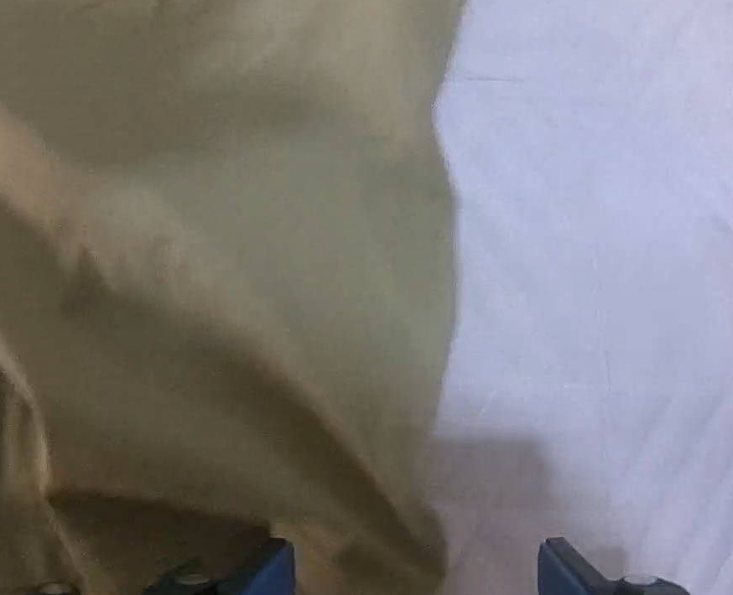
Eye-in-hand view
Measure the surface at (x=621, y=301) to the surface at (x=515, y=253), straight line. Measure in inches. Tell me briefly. My estimate is 1.4 inches.
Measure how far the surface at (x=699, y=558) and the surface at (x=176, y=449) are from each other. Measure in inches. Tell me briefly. About 5.8 inches.
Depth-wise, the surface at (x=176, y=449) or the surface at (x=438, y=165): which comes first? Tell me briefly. It looks like the surface at (x=176, y=449) is nearer.
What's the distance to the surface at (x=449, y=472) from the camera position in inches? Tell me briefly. Estimated at 6.5 inches.
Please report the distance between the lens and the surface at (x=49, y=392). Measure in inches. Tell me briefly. 5.6 inches or so.
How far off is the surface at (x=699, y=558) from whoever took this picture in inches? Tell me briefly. The camera is 5.9 inches from the surface at (x=699, y=558).
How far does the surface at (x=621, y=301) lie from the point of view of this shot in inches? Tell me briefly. Close to 7.2 inches.
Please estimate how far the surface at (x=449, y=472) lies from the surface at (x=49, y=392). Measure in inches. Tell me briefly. approx 4.3 inches
